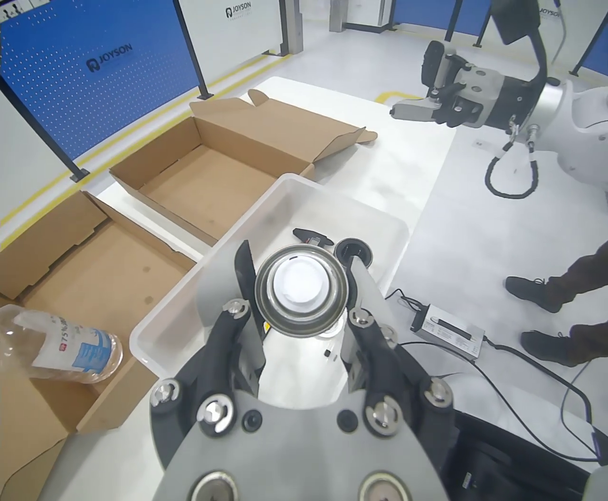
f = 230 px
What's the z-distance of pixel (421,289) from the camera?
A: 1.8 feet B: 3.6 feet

B

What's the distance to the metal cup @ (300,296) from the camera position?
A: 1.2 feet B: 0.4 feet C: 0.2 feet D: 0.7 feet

B

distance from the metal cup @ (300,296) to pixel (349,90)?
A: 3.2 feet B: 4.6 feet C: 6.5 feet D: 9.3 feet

D

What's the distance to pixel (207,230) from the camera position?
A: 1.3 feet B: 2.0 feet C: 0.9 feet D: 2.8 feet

A

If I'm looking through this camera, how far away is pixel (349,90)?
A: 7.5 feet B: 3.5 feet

A

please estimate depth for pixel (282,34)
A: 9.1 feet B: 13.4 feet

A

